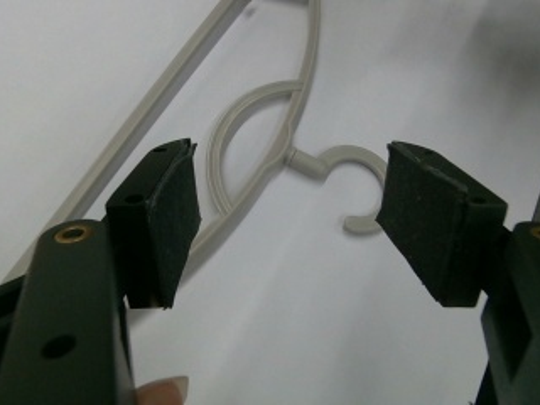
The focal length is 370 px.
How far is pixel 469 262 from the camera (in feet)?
0.258

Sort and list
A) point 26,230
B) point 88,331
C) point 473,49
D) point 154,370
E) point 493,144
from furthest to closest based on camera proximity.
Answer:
1. point 473,49
2. point 493,144
3. point 26,230
4. point 154,370
5. point 88,331

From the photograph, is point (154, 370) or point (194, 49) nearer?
point (154, 370)

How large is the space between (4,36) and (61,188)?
0.138 meters

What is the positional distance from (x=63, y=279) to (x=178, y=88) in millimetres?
223

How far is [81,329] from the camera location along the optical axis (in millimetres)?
56

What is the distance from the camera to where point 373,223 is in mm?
236

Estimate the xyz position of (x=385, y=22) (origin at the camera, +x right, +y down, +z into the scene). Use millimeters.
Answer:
(102, -159, 321)

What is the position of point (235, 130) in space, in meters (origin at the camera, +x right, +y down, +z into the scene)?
(-0.024, -0.050, 0.256)

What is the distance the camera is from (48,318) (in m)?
0.058

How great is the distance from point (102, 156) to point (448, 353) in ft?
0.802

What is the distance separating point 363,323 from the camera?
0.704 feet

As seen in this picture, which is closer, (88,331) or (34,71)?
(88,331)

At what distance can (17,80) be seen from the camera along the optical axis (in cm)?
25.2

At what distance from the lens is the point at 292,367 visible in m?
0.201

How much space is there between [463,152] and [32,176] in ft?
0.973

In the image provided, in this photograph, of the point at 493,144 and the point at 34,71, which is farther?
the point at 493,144

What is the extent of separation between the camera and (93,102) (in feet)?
0.826

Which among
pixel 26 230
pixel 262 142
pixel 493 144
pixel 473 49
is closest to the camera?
pixel 26 230

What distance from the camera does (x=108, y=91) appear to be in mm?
257

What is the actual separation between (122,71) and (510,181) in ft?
0.968

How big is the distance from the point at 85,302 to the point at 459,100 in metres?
0.312

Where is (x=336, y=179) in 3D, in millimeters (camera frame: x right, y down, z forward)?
(45, -16, 251)
